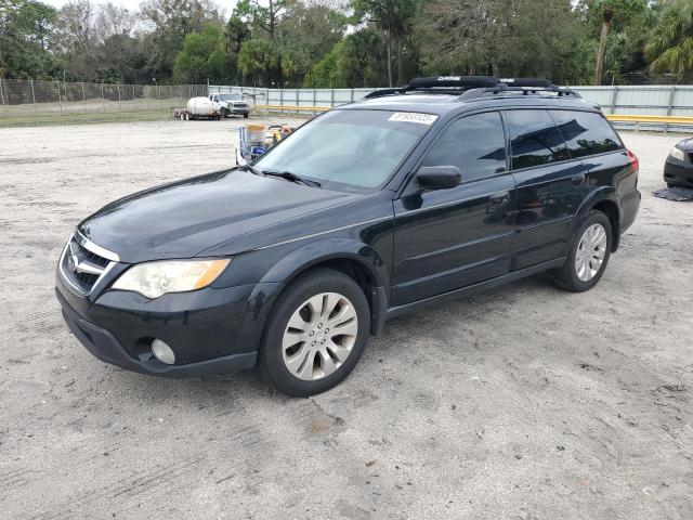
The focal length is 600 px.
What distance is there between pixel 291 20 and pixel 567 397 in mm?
74034

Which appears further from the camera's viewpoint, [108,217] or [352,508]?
[108,217]

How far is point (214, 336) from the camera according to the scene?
3010mm

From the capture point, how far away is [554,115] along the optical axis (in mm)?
4844

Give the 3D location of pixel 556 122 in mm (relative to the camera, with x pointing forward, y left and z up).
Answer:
(4836, -1676, 1096)

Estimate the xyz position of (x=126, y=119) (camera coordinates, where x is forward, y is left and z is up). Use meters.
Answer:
(34.09, 12.43, 7.91)

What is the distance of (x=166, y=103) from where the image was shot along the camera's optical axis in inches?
1924

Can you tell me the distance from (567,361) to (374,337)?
1.30m

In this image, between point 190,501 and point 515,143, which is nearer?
point 190,501

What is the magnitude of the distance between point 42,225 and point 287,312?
5627 millimetres

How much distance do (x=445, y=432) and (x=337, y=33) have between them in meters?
73.4

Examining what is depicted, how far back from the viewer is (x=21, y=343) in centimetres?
410

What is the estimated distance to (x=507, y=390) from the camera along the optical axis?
142 inches

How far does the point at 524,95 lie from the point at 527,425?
2646 millimetres

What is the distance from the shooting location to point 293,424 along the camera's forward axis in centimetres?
319

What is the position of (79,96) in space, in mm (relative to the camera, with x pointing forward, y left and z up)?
(40938, 18076, 11036)

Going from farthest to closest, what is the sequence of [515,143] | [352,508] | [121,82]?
[121,82], [515,143], [352,508]

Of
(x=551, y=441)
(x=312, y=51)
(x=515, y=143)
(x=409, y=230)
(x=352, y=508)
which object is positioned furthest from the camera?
(x=312, y=51)

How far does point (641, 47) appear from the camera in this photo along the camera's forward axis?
39.5 meters

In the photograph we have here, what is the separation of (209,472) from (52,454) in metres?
0.79

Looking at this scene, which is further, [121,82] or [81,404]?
[121,82]

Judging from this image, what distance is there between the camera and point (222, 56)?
68.1 metres

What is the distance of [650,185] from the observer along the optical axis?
1095cm
